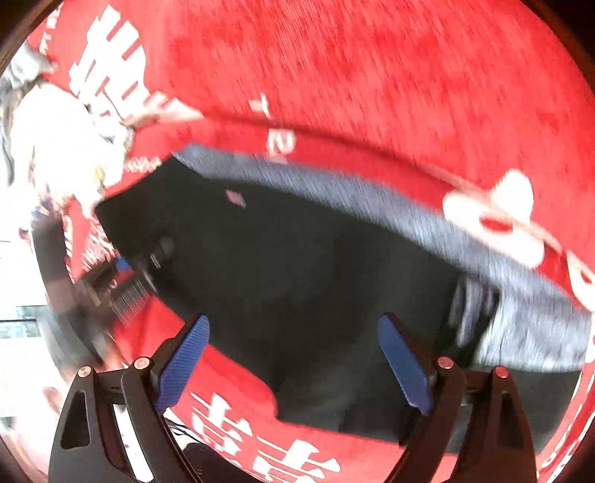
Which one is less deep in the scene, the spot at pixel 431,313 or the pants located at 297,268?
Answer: the spot at pixel 431,313
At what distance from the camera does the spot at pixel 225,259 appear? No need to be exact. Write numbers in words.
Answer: two hundred twenty-six millimetres
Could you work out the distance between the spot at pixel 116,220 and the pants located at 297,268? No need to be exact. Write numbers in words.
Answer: two hundred fifty-three millimetres
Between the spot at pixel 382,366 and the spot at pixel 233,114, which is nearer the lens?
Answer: the spot at pixel 382,366
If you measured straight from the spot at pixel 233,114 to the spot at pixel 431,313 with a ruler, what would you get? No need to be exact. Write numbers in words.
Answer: three hundred one millimetres
